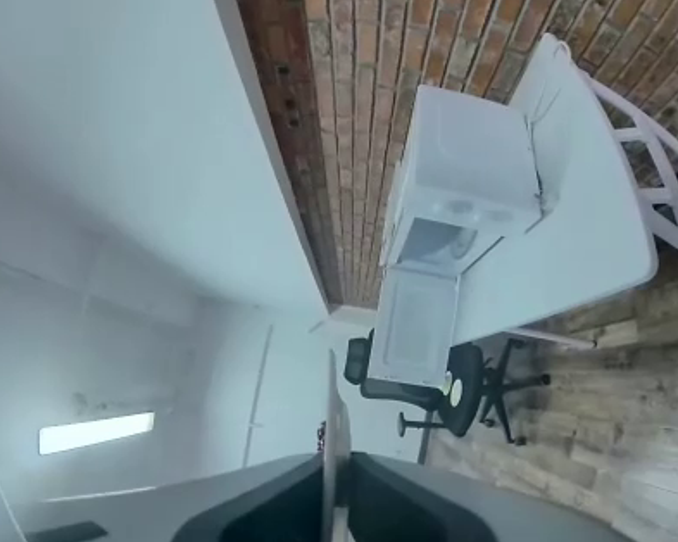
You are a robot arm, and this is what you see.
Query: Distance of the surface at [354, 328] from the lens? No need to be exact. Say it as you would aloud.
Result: three hundred thirteen centimetres
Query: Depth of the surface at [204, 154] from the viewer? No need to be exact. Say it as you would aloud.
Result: eighty-six centimetres
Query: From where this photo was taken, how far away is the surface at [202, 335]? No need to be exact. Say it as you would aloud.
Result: three hundred nineteen centimetres
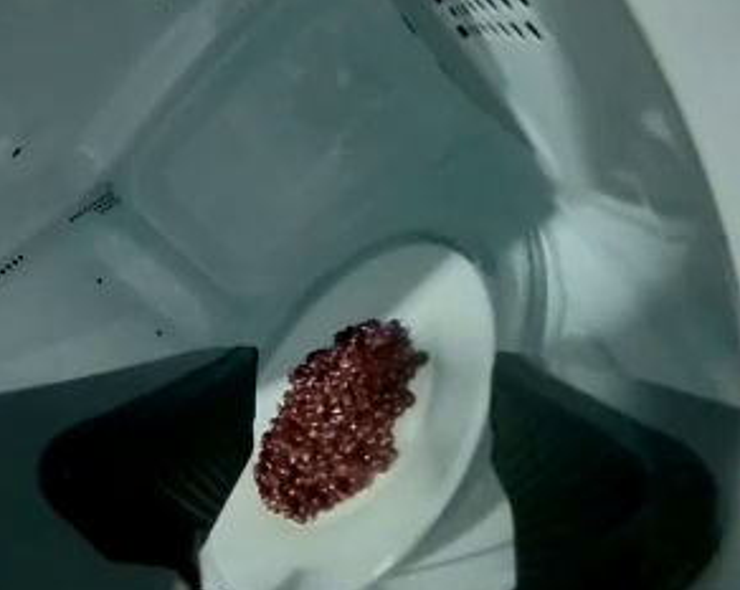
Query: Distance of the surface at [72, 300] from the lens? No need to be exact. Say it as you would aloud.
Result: twenty-seven centimetres
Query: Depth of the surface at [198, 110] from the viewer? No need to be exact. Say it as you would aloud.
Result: twenty-seven centimetres
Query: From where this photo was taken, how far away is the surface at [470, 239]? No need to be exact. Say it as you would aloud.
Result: nineteen centimetres
